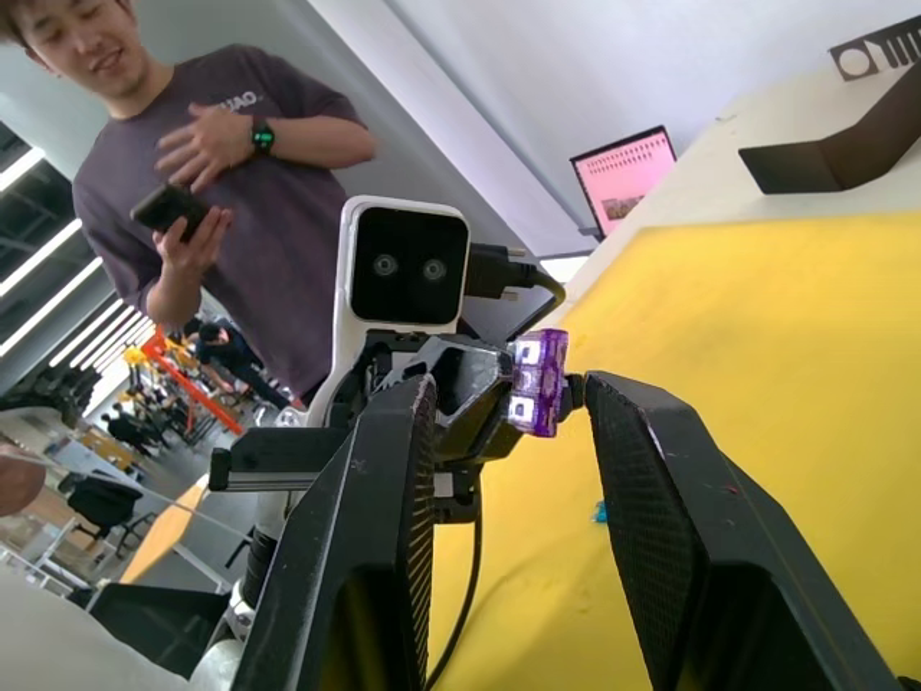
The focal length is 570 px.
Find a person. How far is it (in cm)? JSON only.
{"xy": [232, 189], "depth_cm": 93.3}
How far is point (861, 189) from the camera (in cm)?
46.9
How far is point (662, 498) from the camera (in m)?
0.068
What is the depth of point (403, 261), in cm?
20.0
